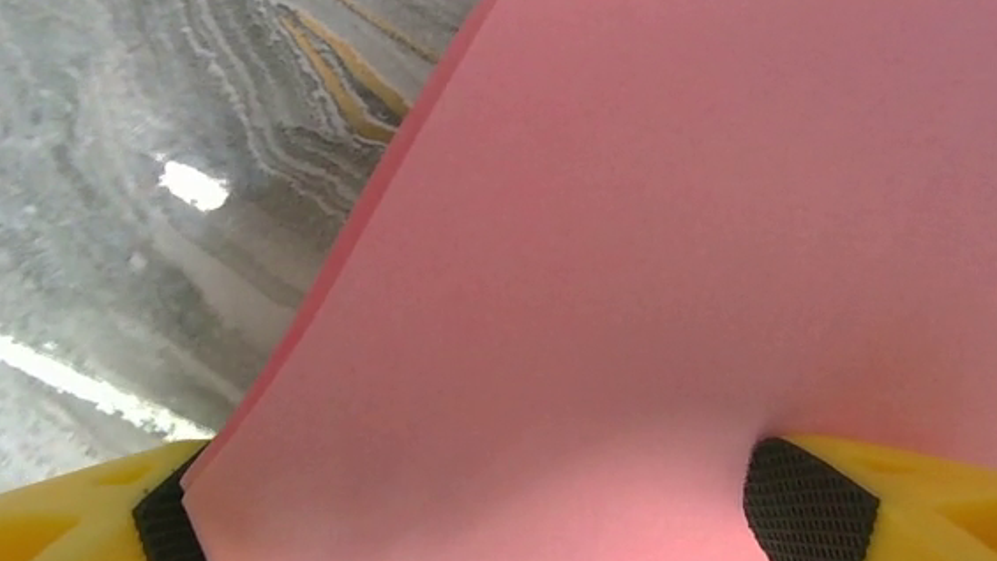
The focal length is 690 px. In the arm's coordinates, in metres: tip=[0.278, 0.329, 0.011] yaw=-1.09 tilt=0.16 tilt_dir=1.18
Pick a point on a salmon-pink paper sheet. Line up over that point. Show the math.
Salmon-pink paper sheet: at (715, 193)
Going straight down, the gripper lands at: (504, 464)
Gap right in the image ≈ 0.025 m
Gap up in the image ≈ 0.039 m
Image right, in the arm's axes = (cos(yaw), sin(yaw)) = (cos(-1.09), sin(-1.09)) = (0.462, -0.887)
Image up, in the arm's axes = (-sin(yaw), cos(yaw)) = (0.887, 0.462)
Move = gap right * image right + gap up * image up = 0.025 * (0.462, -0.887) + 0.039 * (0.887, 0.462) = (0.046, -0.004) m
Goal = tip + move = (0.278, 0.329) + (0.046, -0.004) = (0.324, 0.325) m
Distance to move = sqrt(0.046^2 + (-0.004)^2) = 0.046 m
Lined up before moving (within 0.02 m)? 0.046 >= 0.02, so no
